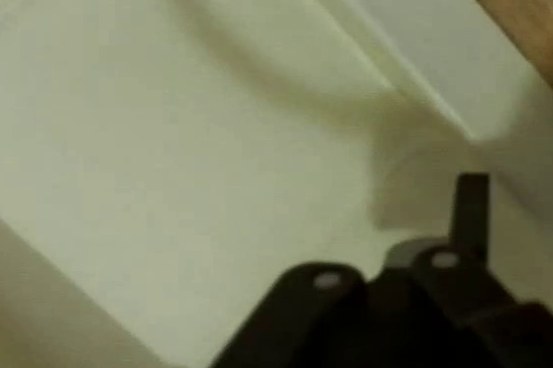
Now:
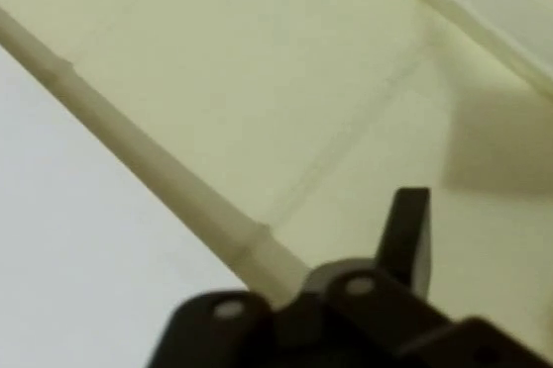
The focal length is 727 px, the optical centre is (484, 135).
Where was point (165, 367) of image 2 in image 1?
on the gripper
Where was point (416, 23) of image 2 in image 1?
out of view
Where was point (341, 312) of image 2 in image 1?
on the gripper
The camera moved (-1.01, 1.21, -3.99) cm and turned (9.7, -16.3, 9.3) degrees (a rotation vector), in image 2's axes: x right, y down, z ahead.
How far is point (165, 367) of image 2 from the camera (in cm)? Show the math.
In image 1: it moves with the camera, so can't triangulate
Depth by eye: about 9.4 cm
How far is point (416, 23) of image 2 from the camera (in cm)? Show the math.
In image 1: out of view, so can't triangulate
Depth by eye: about 23.1 cm
